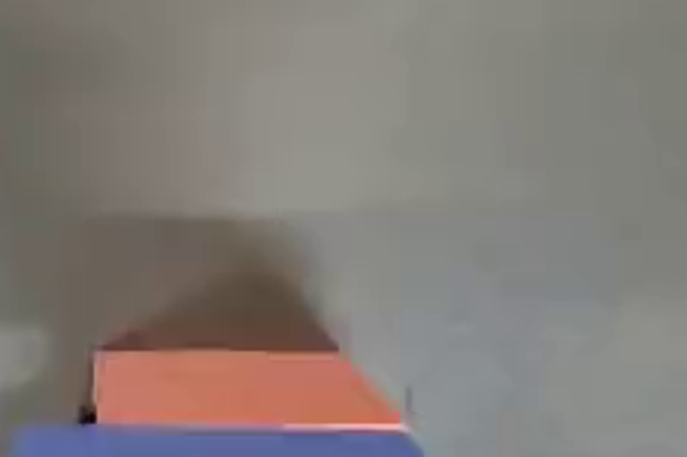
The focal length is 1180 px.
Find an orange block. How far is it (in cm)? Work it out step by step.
Pixel: (170, 385)
Opposite edges: (95, 388), (373, 388)
Apparent size = 373 - 95 = 278 px
True size ≈ 6.1 cm
Distance from the camera = focal length · true size / apparent size = 1180 · 6.1 / 278 = 25.9 cm
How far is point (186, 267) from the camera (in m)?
0.276
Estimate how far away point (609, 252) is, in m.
0.292
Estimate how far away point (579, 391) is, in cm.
29.8
